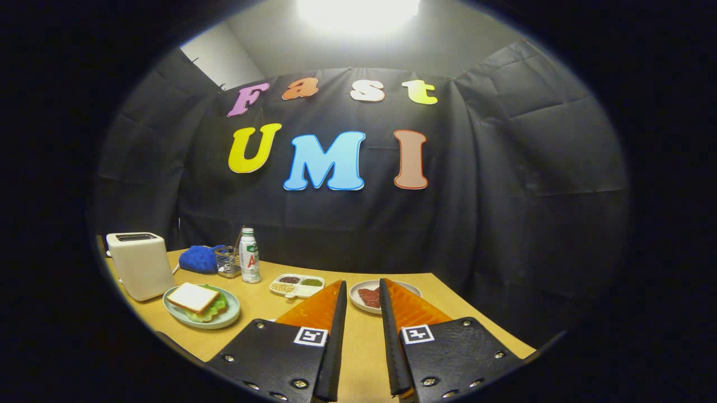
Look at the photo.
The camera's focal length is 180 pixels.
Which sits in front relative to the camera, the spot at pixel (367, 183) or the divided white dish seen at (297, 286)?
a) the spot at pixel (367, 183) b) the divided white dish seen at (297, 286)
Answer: b)
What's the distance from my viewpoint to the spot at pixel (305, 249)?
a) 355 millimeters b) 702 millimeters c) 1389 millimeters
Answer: b)
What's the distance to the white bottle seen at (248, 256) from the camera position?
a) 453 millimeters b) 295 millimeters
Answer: a)
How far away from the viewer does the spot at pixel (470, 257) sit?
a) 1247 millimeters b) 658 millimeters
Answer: b)
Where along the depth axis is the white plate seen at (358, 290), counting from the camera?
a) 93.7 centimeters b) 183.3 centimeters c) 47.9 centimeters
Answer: c)
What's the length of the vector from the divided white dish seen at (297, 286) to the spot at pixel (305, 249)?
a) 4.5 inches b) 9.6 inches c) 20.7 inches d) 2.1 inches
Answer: b)
